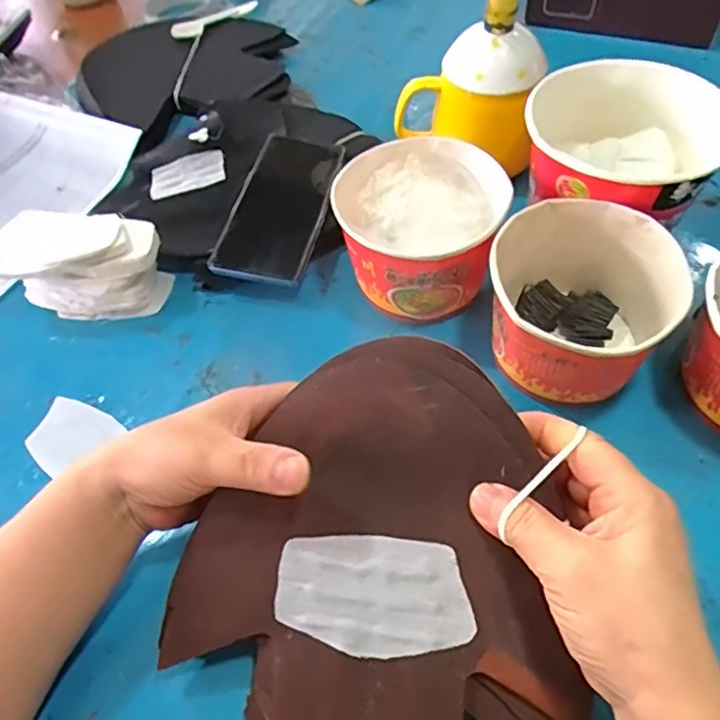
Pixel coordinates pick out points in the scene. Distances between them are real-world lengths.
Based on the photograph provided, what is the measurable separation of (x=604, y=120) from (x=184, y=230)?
1.099 ft

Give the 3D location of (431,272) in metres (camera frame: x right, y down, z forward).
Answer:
(0.046, -0.056, 0.395)

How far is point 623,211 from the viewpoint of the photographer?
0.390m

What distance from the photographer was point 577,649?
24.2cm

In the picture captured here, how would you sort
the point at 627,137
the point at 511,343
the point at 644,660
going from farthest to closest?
the point at 627,137 > the point at 511,343 > the point at 644,660

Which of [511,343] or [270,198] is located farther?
[270,198]

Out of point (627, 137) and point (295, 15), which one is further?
point (295, 15)

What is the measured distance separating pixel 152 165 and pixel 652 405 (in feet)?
1.520

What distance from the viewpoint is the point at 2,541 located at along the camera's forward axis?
0.303 metres

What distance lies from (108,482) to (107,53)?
0.511 meters

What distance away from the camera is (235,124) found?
0.565m

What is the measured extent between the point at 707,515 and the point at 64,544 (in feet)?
1.168

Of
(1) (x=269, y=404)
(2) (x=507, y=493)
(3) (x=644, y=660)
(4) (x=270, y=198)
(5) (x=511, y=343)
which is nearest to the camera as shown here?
(3) (x=644, y=660)

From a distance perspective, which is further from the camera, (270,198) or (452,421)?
(270,198)

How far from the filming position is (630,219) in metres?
0.388

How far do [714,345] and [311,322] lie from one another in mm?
264

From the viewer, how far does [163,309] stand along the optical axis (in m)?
0.482

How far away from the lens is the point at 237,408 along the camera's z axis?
317mm

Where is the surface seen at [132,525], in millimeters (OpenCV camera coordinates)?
(-119, 87, 318)

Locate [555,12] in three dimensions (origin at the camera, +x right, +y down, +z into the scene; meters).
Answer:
(0.206, -0.367, 0.642)

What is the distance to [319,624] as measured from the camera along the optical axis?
0.295m

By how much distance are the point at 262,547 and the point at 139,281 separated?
25.2cm

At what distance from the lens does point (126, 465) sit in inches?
11.88
